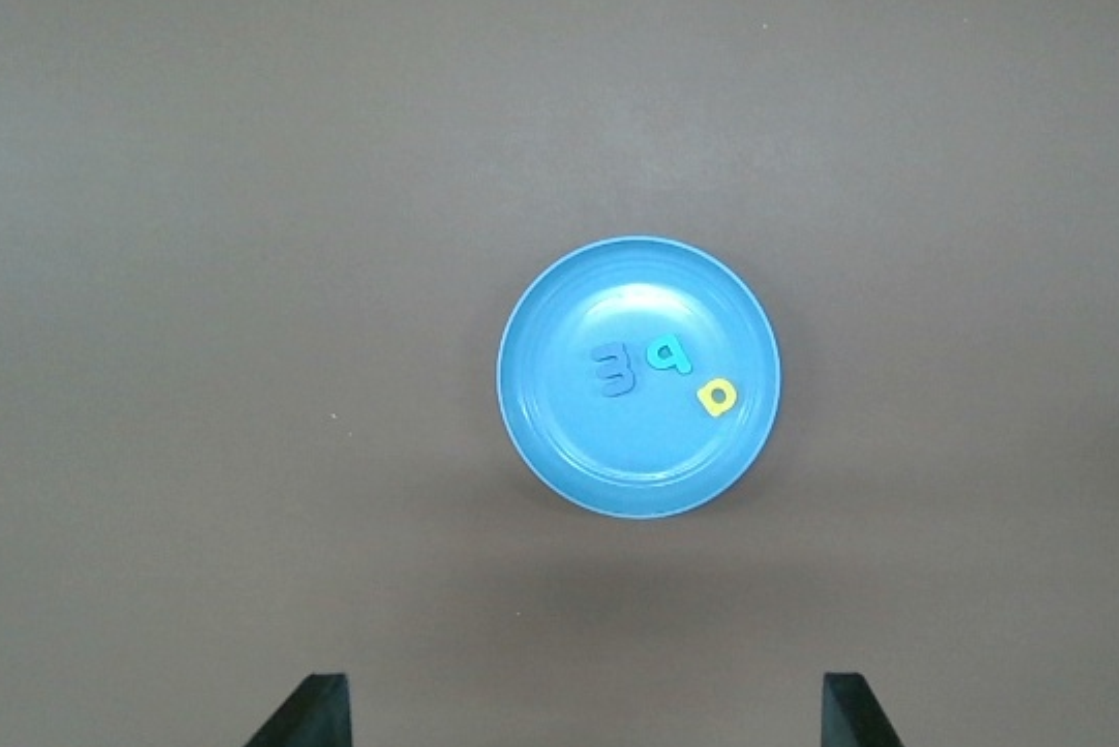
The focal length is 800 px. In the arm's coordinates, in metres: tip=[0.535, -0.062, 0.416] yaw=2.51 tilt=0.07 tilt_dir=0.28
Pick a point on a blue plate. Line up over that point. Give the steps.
Blue plate: pixel (640, 359)
Going straight down, the gripper lands at: (651, 392)
Gap right in the image ≈ -0.008 m
Gap up in the image ≈ 0.024 m
Image right, in the arm's axes = (cos(yaw), sin(yaw)) = (cos(2.51), sin(2.51)) = (-0.807, 0.590)
Image up, in the arm's axes = (-sin(yaw), cos(yaw)) = (-0.590, -0.807)
Move = gap right × image right + gap up × image up = -0.008 × (-0.807, 0.590) + 0.024 × (-0.590, -0.807) = (-0.008, -0.024) m
New position = tip + move = (0.535, -0.062) + (-0.008, -0.024) = (0.527, -0.086) m
Length of the move = √((-0.008)² + (-0.024)²) = 0.025 m
Lined up already (within 0.02 m)? 0.025 ≥ 0.02, so no
